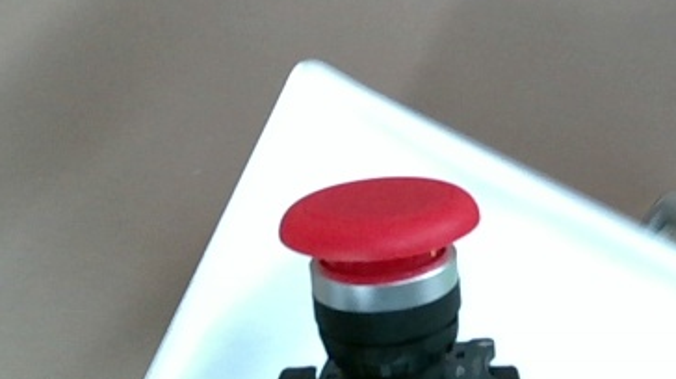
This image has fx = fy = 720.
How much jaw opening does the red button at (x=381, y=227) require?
0.037m
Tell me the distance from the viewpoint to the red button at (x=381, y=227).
0.136m
